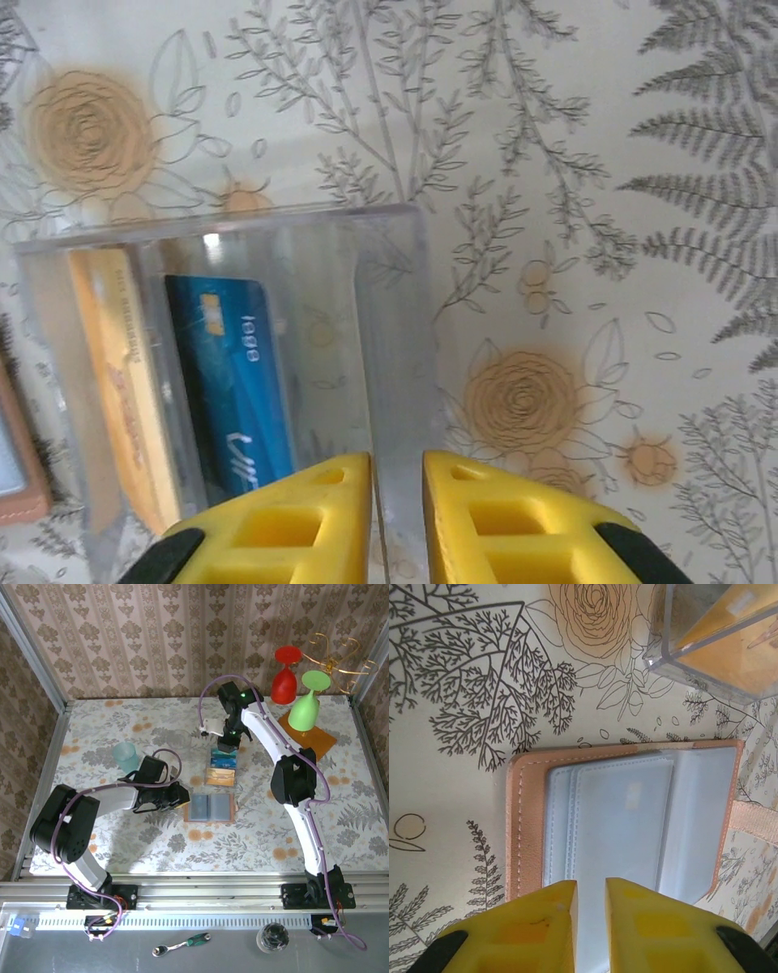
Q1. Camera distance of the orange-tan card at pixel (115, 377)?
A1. 134 mm

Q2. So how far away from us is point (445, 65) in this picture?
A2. 151 mm

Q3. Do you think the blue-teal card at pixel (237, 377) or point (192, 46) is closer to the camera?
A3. the blue-teal card at pixel (237, 377)

